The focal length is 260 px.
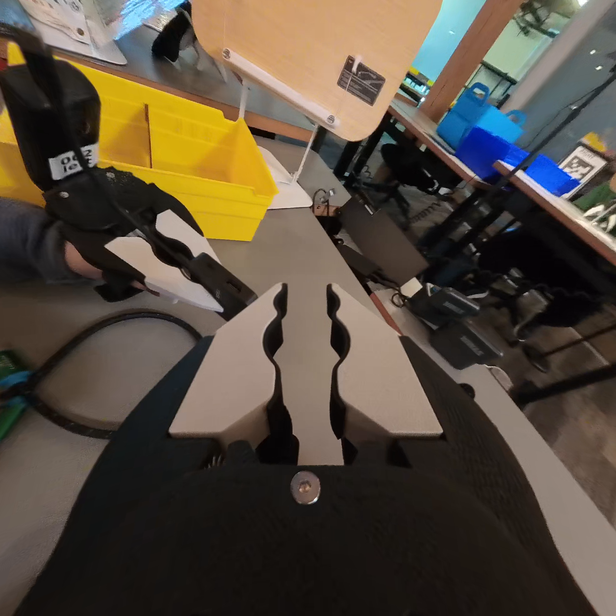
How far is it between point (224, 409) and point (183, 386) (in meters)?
0.02

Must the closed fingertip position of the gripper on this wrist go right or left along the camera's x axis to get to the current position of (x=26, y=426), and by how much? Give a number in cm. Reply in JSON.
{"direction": "left", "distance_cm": 21.6}

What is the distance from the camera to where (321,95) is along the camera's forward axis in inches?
17.22

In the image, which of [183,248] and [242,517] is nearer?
[242,517]

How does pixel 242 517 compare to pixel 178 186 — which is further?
pixel 178 186

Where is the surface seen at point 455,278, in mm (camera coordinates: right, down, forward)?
(1120, -224, 1968)

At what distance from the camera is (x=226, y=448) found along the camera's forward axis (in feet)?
0.21

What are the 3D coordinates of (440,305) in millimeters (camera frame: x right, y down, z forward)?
(231, -4, 452)

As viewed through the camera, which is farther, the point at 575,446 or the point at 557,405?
the point at 557,405

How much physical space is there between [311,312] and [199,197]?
21.4 centimetres

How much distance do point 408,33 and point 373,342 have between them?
536mm

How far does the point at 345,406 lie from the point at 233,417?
0.03 m

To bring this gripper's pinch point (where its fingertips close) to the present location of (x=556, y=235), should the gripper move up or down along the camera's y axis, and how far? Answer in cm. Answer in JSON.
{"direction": "up", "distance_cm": 32.3}

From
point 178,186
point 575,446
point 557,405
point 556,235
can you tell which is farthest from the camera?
point 557,405

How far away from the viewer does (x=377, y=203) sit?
7.968 feet

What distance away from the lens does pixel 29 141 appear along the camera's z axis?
167mm

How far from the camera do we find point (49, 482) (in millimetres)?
187

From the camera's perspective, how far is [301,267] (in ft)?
1.46

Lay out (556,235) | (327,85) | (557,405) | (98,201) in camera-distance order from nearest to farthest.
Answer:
(98,201)
(327,85)
(556,235)
(557,405)

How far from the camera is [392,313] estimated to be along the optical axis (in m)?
0.47

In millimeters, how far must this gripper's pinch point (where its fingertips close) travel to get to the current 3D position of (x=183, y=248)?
143

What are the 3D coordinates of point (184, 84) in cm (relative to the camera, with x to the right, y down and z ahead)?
(-26.7, -48.1, 55.7)

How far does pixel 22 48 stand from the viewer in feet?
0.45

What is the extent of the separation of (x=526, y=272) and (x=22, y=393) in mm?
1901

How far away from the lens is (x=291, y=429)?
0.28 meters

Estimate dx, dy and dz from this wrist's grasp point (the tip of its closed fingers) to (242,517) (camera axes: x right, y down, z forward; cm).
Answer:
(-1.1, 5.1, -10.7)

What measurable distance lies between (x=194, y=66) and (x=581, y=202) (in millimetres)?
2258
